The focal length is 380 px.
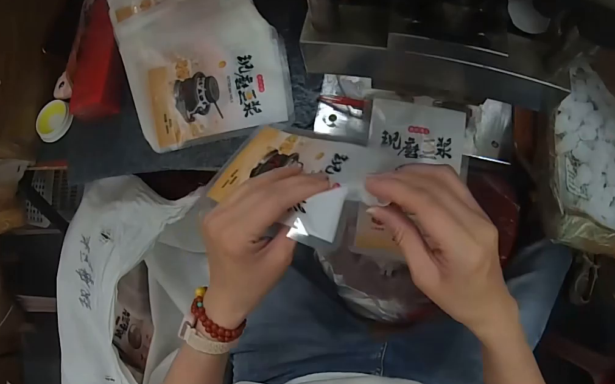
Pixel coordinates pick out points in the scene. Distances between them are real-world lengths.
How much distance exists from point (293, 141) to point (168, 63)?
18.2 cm

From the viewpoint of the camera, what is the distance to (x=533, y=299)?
1.527 feet

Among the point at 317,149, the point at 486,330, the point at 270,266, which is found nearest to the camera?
the point at 486,330

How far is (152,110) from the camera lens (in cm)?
40.4

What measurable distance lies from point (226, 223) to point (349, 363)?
0.946 ft

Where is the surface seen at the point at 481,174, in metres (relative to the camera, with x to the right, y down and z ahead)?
(0.274, -0.037, 0.556)

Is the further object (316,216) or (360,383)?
(360,383)

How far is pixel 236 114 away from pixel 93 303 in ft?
1.12

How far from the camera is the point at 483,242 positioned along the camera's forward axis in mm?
203

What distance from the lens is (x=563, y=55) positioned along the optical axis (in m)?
0.23

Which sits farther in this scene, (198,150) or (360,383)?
(198,150)

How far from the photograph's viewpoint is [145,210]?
474 mm

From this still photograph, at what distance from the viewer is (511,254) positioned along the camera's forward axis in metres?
0.53

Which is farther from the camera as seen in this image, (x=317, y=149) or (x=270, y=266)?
(x=317, y=149)

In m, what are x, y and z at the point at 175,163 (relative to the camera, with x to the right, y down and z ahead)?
(-0.152, -0.038, 0.415)

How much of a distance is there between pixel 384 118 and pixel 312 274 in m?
0.27

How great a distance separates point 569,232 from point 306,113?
0.30 metres

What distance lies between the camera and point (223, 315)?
0.29 metres

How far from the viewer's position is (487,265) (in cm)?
20.5

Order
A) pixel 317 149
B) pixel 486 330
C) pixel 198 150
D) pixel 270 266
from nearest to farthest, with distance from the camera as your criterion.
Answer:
pixel 486 330
pixel 270 266
pixel 317 149
pixel 198 150

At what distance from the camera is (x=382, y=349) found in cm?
47.3

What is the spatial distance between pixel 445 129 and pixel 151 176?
1.12 metres

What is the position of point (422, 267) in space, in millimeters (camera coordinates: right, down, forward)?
(75, 48, 232)
